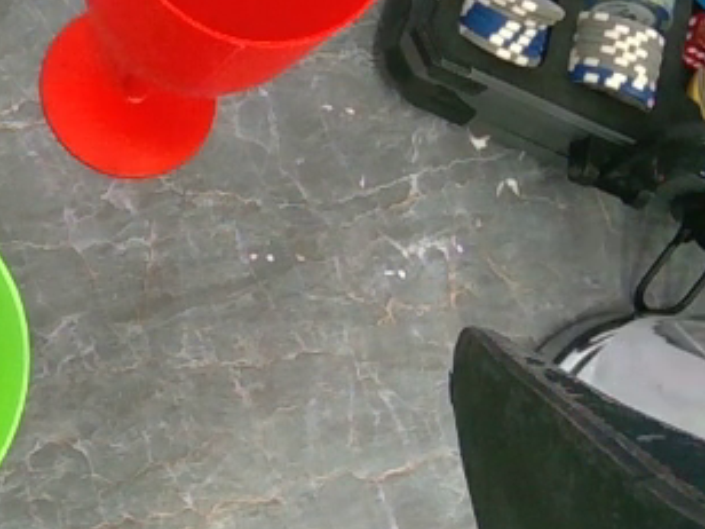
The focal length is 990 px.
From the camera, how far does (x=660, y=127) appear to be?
0.434m

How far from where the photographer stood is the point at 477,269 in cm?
45.6

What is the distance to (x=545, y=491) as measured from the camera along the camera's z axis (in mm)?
119

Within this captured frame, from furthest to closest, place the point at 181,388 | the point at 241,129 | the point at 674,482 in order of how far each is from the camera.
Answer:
the point at 241,129 > the point at 181,388 > the point at 674,482

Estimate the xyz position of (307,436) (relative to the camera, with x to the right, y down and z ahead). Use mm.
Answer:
(-20, 70, 411)

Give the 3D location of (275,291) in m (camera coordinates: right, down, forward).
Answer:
(-0.034, 0.011, 0.414)

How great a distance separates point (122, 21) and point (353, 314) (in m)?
0.196

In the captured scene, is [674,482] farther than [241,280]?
No

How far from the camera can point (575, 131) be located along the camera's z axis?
430 mm

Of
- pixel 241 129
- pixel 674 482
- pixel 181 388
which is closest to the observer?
pixel 674 482

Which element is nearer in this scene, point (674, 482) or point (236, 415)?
point (674, 482)

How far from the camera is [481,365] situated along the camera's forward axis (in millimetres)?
142

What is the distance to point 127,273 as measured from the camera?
0.388 m

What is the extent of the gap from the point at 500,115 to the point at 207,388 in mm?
169

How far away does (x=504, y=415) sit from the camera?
132 millimetres

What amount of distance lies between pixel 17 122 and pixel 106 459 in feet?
0.451

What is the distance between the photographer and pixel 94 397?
0.376 m

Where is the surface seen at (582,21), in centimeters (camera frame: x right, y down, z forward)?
(9.3, -10.1, 43.0)

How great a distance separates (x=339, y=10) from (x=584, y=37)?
7.36 inches

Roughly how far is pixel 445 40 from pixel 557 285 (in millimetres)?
131

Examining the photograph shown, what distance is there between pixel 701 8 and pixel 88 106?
10.72 inches

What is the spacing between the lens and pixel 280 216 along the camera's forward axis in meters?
0.420
